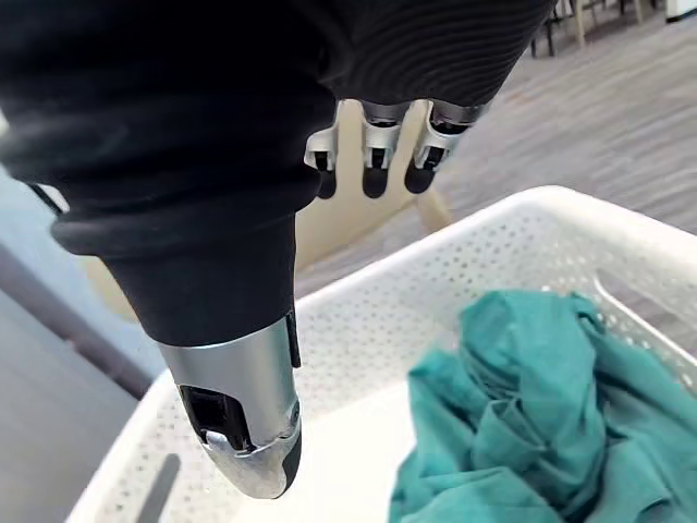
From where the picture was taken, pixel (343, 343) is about 26.6 cm away.
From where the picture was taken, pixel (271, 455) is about 9.4 cm away.
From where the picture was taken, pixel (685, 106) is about 111.1 cm away.
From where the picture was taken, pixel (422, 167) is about 16.9 cm away.
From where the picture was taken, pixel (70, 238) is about 6.0 cm away.
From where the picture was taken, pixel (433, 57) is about 7.1 cm away.
